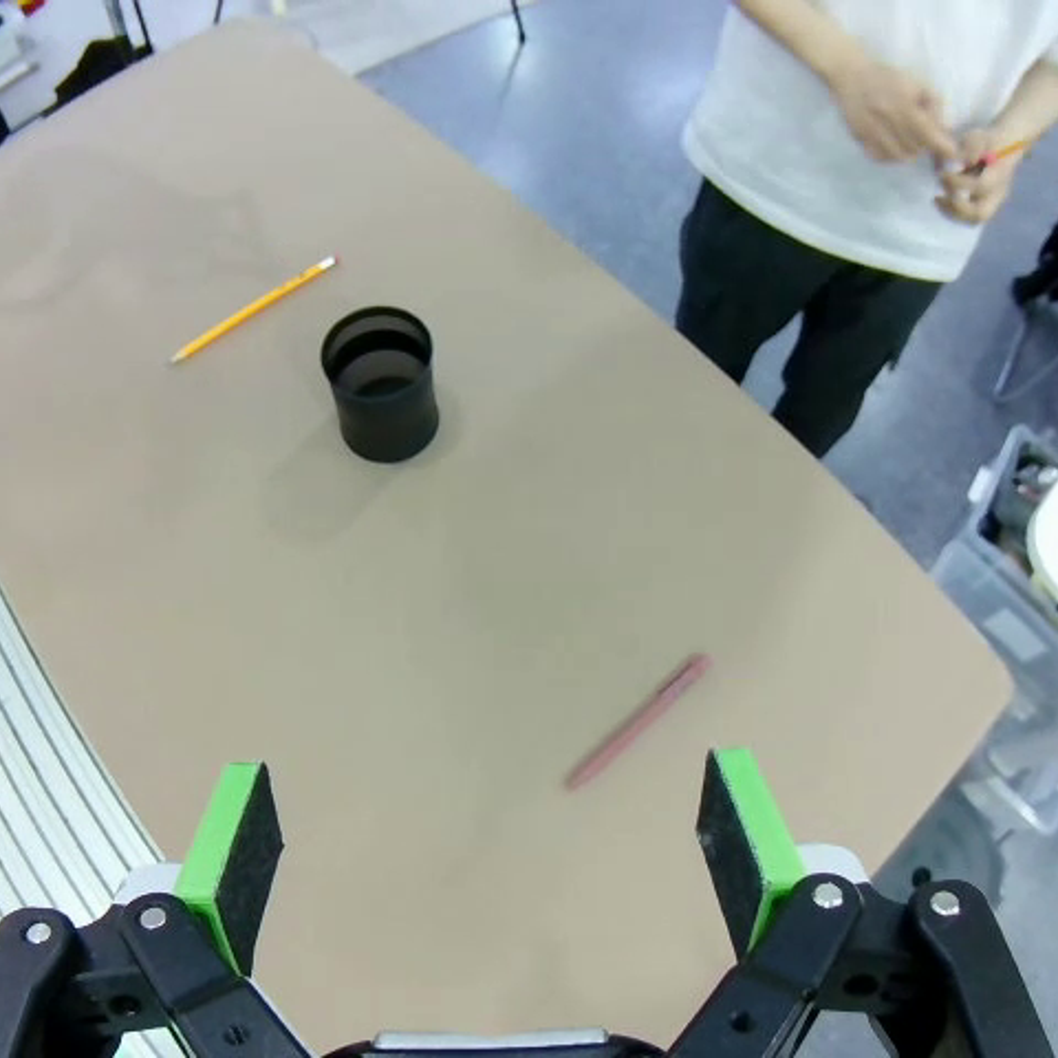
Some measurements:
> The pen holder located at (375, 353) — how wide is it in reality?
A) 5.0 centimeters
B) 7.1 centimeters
B
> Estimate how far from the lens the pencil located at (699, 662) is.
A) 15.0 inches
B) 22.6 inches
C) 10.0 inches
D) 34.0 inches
B
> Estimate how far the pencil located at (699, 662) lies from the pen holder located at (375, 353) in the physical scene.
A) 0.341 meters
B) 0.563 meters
A
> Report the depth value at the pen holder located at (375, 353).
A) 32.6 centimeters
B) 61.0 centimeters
B
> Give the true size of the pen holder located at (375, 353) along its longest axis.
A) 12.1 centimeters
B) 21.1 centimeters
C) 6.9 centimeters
A
